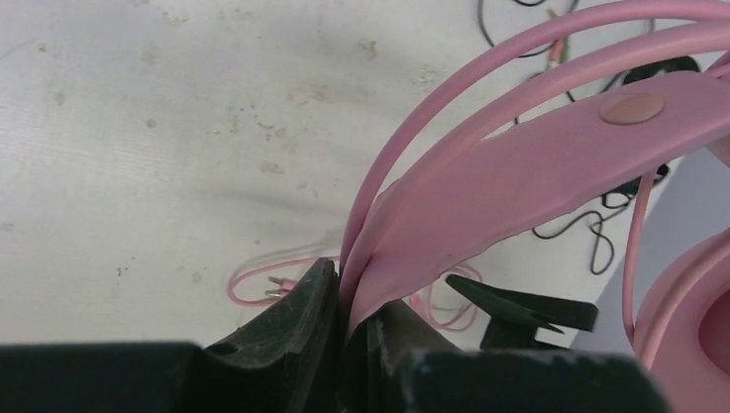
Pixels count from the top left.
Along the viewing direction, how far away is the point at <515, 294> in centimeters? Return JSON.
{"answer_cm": 36.8}
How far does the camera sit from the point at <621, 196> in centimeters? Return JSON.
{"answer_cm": 63.7}
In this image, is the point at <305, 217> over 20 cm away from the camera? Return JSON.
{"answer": true}
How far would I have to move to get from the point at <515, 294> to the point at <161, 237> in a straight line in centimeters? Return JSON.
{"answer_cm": 30.7}
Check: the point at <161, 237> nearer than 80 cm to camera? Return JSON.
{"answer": true}
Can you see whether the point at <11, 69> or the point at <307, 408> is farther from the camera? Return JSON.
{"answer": "point at <11, 69>"}
